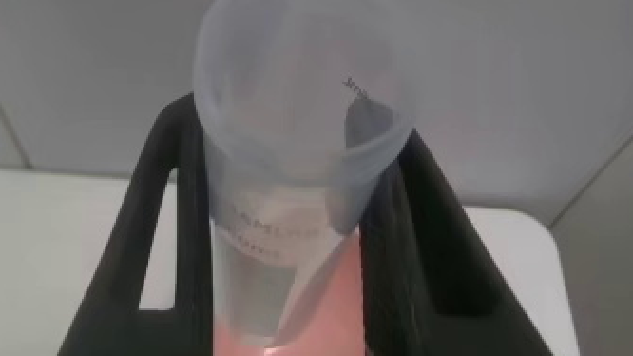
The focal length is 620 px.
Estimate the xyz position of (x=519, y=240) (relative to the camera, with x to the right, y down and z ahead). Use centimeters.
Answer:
(14.0, 4.3, 46.1)

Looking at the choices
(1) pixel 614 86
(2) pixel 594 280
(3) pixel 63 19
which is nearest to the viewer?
(3) pixel 63 19

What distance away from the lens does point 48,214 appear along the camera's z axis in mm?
427

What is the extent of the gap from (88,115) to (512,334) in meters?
0.355

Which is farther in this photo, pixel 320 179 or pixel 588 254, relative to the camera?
pixel 588 254

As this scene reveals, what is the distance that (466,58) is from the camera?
13.54 inches

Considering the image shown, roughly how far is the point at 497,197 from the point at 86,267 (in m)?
0.297

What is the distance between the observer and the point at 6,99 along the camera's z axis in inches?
14.64

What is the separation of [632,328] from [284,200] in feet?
2.306

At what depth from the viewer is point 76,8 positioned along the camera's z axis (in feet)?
0.999

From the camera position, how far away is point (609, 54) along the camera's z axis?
0.344 m

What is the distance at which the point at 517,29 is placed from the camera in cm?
32.6

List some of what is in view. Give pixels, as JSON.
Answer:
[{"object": "clear plastic cup", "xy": [301, 139]}]

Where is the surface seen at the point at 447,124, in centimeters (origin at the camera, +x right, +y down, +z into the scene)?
(7.9, -3.4, 39.6)

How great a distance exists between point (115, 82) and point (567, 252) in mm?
395

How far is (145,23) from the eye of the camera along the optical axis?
0.315m

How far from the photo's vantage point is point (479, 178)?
44.9cm

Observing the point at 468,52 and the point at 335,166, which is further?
the point at 468,52
